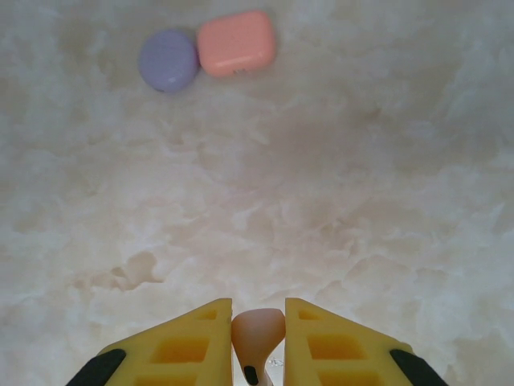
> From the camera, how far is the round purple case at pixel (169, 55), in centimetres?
Estimated at 24.4 cm.
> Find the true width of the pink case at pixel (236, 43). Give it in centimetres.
About 5.9 cm.
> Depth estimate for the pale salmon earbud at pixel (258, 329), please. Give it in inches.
Somewhere near 3.4 in.
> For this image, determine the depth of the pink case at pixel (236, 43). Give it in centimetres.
Its depth is about 23.5 cm.
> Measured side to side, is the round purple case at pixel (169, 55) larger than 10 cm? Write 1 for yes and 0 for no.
0
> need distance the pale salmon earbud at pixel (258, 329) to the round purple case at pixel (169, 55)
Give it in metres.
It comes to 0.225 m.
